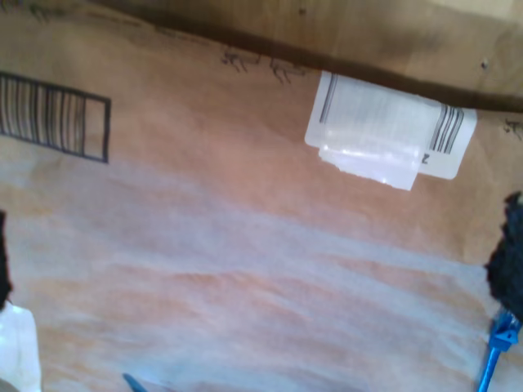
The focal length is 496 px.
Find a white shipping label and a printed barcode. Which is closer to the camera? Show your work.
White shipping label: at (389, 130), depth ≈ 24.2 cm
Printed barcode: at (54, 115), depth ≈ 27.5 cm
Comparison: 24.2 < 27.5
Closer to the camera: white shipping label
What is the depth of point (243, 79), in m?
0.241
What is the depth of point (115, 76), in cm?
25.2
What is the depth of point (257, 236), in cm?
29.4
